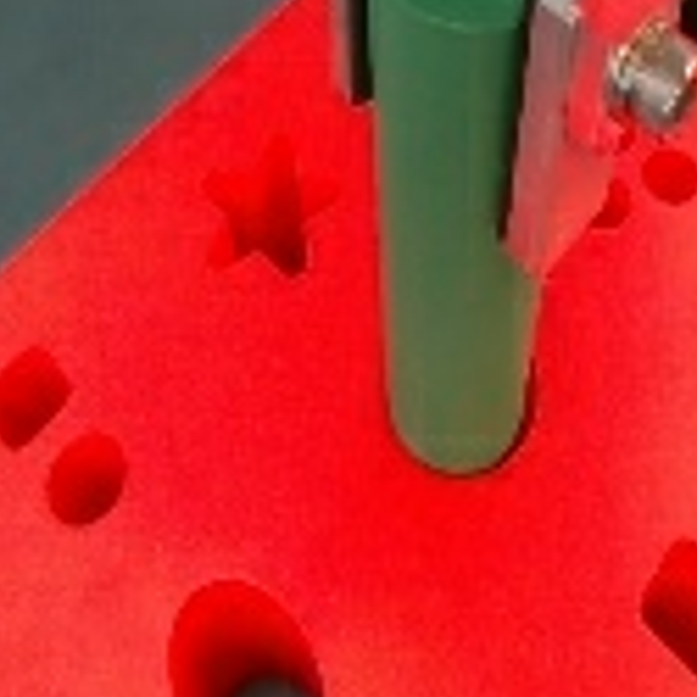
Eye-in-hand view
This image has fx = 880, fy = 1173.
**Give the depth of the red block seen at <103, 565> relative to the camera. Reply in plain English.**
Maybe 7.6 inches.

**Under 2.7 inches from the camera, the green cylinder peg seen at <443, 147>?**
no

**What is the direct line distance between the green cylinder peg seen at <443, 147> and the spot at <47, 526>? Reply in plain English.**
Roughly 4.7 inches in a straight line.

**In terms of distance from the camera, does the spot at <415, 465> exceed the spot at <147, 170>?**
no

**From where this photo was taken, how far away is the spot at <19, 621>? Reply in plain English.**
7.5 inches from the camera.

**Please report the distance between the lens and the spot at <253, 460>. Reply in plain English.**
Roughly 7.9 inches from the viewpoint.

